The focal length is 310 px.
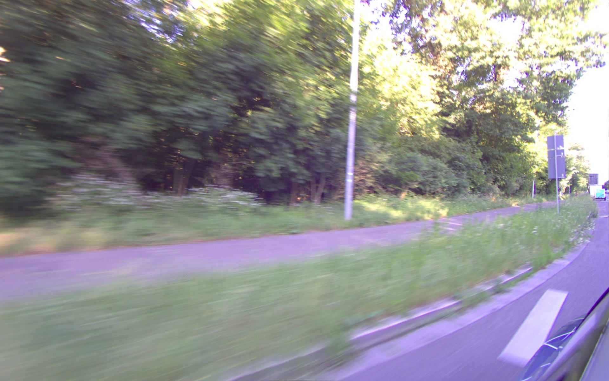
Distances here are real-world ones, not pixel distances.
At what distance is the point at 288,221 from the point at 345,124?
403 cm

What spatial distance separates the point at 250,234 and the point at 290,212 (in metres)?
2.28

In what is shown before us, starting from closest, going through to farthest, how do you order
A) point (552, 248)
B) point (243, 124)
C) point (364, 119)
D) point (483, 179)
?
point (552, 248) < point (243, 124) < point (364, 119) < point (483, 179)

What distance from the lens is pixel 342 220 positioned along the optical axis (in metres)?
9.49

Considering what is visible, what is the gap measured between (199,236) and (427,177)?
1252 cm

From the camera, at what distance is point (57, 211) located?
6.82 metres

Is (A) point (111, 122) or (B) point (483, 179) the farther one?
(B) point (483, 179)

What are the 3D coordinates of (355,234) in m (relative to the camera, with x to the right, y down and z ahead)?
(1.43, 1.19, 8.24)

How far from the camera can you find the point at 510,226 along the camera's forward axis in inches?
321

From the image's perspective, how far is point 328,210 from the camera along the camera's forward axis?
10.5m

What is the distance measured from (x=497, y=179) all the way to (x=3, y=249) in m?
29.8

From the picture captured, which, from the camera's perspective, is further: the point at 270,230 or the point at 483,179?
the point at 483,179

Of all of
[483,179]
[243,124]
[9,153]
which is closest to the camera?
[9,153]

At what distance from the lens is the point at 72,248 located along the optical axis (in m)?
5.55

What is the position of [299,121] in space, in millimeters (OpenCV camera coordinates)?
(-27, -1672, 8376)

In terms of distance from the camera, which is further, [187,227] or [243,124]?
[243,124]

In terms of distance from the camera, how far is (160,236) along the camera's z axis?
6429mm

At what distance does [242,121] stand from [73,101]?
13.8 ft

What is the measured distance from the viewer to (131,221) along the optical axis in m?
6.54

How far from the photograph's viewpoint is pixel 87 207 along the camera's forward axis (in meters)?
7.10

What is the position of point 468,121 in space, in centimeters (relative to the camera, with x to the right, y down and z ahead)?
(1300, -484, 2437)

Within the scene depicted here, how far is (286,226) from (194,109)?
11.8ft

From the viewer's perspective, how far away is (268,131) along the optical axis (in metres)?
8.75
